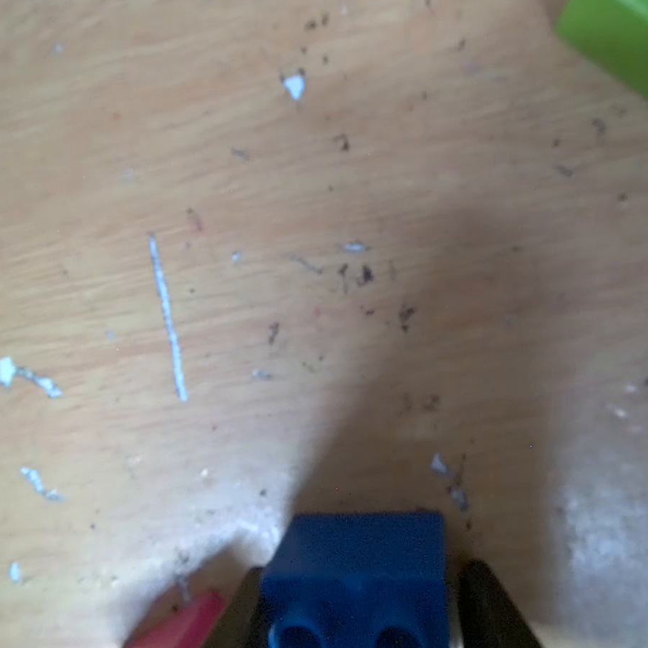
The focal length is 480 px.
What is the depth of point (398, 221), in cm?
9.0
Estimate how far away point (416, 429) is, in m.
0.094
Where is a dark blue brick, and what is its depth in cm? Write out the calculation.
Location: (353, 587)
Opposite edges: (269, 639), (448, 628)
Apparent size = √((448 - 269)² + (639 - 628)²) = 179 px
Actual size ≈ 2.9 cm
Distance from the camera = focal length × actual size / apparent size = 480 × 2.9 / 179 = 7.8 cm
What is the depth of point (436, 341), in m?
0.091
